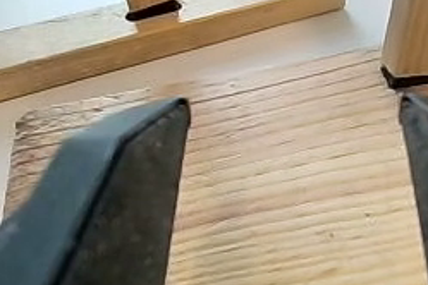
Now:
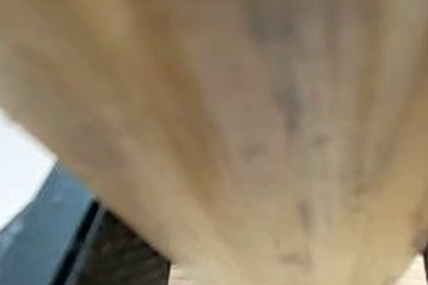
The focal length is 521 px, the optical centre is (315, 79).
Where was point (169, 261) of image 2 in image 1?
on the gripper
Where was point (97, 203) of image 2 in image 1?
on the gripper
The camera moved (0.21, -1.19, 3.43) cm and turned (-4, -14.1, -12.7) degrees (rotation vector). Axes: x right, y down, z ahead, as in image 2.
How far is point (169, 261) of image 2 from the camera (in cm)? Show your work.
In image 1: it moves with the camera, so can't triangulate
Estimated depth: about 8.4 cm
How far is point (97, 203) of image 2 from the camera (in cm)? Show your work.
In image 1: it moves with the camera, so can't triangulate
Estimated depth: about 6.6 cm
